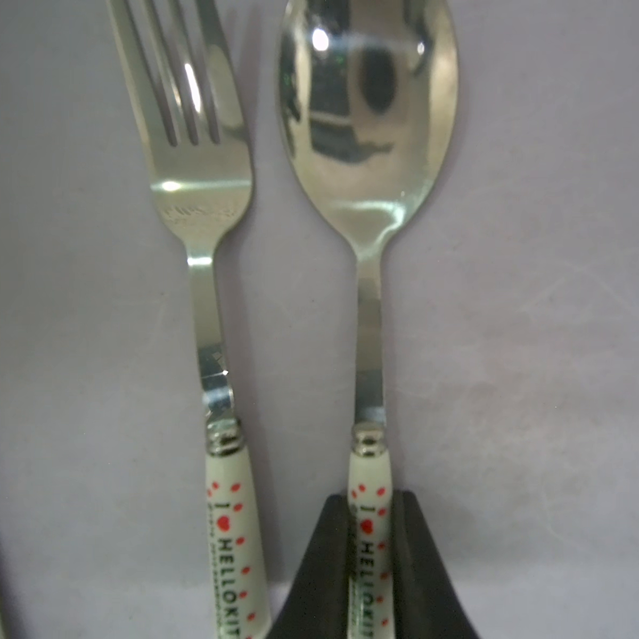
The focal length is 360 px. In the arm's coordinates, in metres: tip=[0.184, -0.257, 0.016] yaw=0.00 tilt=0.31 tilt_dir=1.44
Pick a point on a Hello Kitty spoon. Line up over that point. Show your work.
Hello Kitty spoon: at (369, 332)
Going straight down, the gripper lands at: (370, 515)
Gap right in the image ≈ 0.000 m
Gap up in the image ≈ 0.047 m
Image right, in the arm's axes = (cos(yaw), sin(yaw)) = (cos(0.00), sin(0.00)) = (1.000, 0.000)
Image up, in the arm's axes = (-sin(yaw), cos(yaw)) = (0.000, 1.000)
Move = gap right × image right + gap up × image up = 0.000 × (1.000, 0.000) + 0.047 × (0.000, 1.000) = (0.000, 0.047) m
New position = tip + move = (0.184, -0.257) + (0.000, 0.047) = (0.184, -0.210) m
Distance to move = √(0.000² + 0.047²) = 0.047 m
Lined up already (within 0.02 m)? 0.047 ≥ 0.02, so no
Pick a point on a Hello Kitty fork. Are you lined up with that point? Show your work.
Hello Kitty fork: at (209, 332)
Going straight down, the gripper lands at: (370, 515)
Gap right in the image ≈ -0.039 m
Gap up in the image ≈ 0.047 m
Image right, in the arm's axes = (cos(yaw), sin(yaw)) = (cos(0.00), sin(0.00)) = (1.000, 0.000)
Image up, in the arm's axes = (-sin(yaw), cos(yaw)) = (0.000, 1.000)
Move = gap right × image right + gap up × image up = -0.039 × (1.000, 0.000) + 0.047 × (0.000, 1.000) = (-0.039, 0.047) m
New position = tip + move = (0.184, -0.257) + (-0.039, 0.047) = (0.145, -0.210) m
Distance to move = √((-0.039)² + 0.047²) = 0.061 m
Lined up (within 0.02 m)? 0.061 ≥ 0.02, so no
